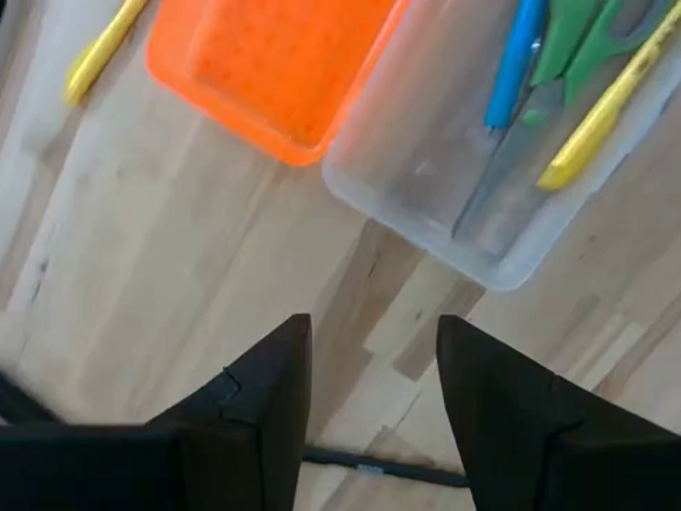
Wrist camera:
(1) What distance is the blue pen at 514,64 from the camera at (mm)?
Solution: 257 millimetres
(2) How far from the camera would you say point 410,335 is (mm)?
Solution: 310 millimetres
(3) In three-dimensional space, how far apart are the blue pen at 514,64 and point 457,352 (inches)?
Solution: 8.8 inches
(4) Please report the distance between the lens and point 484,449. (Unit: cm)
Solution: 7.9 centimetres
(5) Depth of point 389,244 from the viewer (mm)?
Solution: 305 millimetres
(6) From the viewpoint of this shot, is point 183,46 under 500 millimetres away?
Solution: yes
